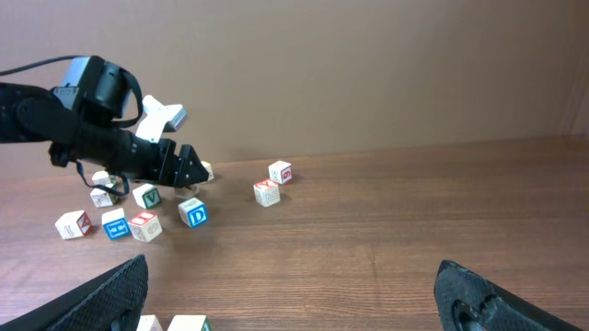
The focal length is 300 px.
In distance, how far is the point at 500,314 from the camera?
6.7cm

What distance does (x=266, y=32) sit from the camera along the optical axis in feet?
1.752

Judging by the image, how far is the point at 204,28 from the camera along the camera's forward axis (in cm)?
53.6

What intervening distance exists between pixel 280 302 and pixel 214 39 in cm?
45.9

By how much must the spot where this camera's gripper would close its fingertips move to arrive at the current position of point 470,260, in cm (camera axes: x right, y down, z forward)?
(19.7, 7.1, 23.1)

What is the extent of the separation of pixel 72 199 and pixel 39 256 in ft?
0.569

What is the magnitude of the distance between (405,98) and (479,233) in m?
0.300

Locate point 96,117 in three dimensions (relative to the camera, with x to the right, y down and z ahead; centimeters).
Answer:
(-23.3, -5.6, 35.2)

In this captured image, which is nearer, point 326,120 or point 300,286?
point 300,286

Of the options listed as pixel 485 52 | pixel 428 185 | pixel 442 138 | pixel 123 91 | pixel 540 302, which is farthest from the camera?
pixel 442 138

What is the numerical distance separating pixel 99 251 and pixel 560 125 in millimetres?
839

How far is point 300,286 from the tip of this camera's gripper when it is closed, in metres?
0.246

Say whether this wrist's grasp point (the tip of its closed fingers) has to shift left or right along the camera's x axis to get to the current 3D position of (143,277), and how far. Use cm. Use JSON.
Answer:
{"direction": "left", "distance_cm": 4.6}

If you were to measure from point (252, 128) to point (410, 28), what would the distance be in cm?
34.7

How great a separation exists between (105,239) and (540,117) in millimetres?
803

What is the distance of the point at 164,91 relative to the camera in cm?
59.0

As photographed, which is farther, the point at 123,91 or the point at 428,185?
the point at 428,185

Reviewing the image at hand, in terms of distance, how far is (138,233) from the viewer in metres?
0.419

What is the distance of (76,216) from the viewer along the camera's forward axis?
1.470 ft

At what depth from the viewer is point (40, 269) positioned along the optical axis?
0.393m

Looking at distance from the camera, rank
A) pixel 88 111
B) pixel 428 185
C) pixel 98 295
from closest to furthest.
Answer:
pixel 98 295 < pixel 88 111 < pixel 428 185

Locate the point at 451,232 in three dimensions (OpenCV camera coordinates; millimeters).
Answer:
(199, 84, 371)

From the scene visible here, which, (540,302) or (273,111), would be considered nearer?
(540,302)

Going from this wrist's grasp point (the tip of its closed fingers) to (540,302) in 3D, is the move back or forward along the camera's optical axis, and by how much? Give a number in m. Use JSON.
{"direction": "forward", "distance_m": 0.178}

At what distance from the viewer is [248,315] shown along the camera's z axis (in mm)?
295

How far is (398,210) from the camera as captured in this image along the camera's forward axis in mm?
424

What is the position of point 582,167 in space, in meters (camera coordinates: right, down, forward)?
(0.461, 0.005, 0.469)
